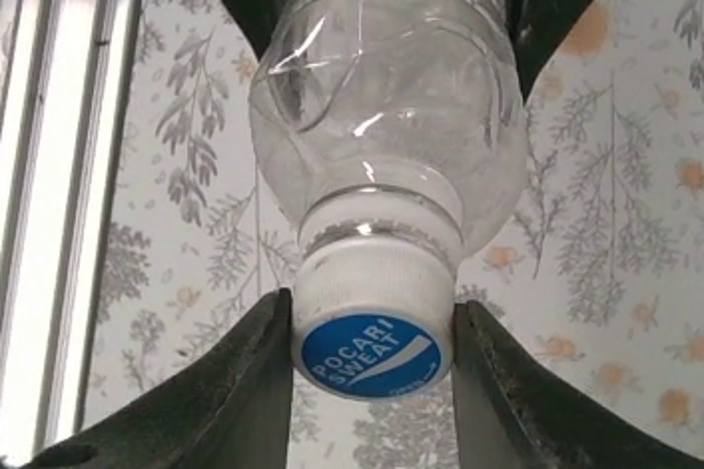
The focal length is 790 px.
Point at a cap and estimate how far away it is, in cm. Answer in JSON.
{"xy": [371, 314], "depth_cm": 13.2}
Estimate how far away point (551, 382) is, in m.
0.100
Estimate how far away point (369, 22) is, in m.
0.168
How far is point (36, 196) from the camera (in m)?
0.420
